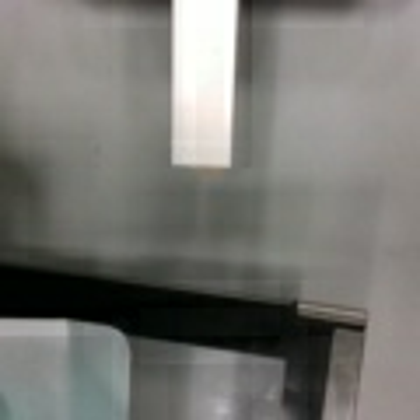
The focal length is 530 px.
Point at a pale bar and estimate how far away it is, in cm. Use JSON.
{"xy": [204, 82], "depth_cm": 17.3}
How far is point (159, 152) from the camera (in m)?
0.247
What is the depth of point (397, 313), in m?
0.259
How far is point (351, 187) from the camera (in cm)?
24.8
